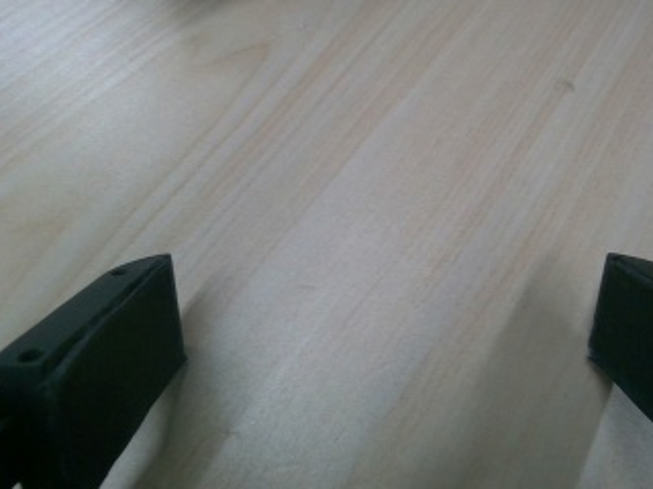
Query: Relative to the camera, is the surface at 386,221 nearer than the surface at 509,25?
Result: Yep.
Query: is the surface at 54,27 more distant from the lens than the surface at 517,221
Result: Yep.
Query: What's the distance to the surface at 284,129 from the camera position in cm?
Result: Roughly 12.5 cm.
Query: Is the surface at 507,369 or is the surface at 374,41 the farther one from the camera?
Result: The surface at 374,41.
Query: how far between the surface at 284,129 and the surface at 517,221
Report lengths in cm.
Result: Roughly 6.7 cm.
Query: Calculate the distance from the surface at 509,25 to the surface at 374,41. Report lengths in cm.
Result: Roughly 4.6 cm.
